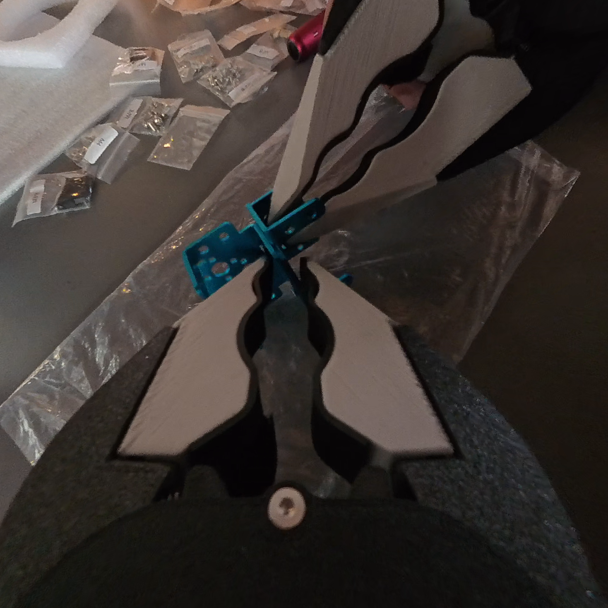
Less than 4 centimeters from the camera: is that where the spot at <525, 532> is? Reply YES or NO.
NO

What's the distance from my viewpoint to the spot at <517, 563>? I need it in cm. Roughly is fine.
approx. 5 centimeters

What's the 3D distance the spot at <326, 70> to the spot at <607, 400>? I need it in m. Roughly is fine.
approx. 0.17 meters

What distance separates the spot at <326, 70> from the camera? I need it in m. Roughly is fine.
approx. 0.11 meters

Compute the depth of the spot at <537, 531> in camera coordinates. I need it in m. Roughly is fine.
approx. 0.06 meters

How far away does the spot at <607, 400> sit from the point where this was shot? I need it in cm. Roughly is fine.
approx. 15 centimeters

